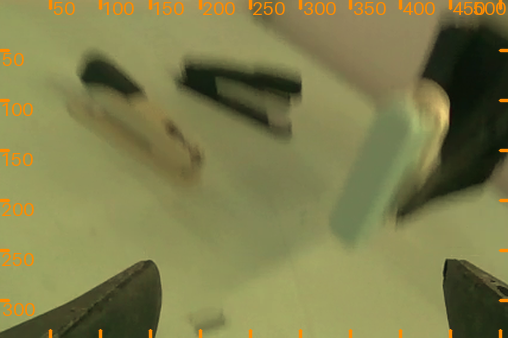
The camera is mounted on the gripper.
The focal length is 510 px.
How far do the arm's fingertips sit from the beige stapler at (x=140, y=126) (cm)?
36.9cm
